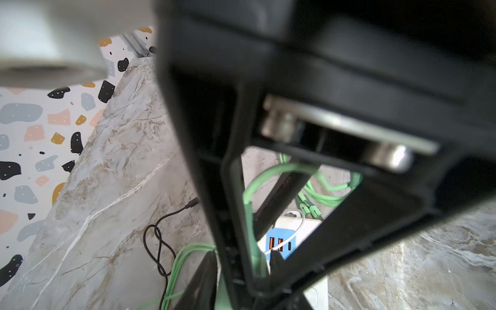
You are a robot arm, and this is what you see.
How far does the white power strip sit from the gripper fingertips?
The Euclidean distance from the gripper fingertips to the white power strip is 0.123 m.

